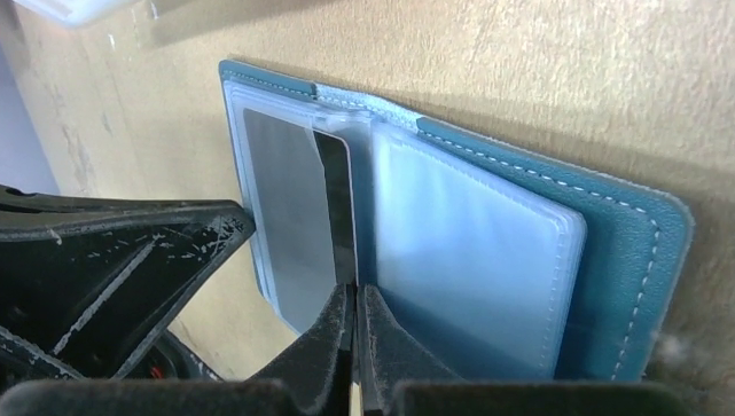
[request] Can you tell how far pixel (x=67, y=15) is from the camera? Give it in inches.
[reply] Around 7.6 in.
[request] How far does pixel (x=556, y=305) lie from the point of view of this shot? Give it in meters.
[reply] Around 0.095 m.
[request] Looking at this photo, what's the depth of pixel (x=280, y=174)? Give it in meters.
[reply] Around 0.162 m.
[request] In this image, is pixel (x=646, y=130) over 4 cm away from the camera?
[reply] Yes.
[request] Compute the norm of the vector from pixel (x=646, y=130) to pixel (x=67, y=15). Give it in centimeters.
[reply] Around 20.4 cm.
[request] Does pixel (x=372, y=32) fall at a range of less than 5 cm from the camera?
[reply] No.
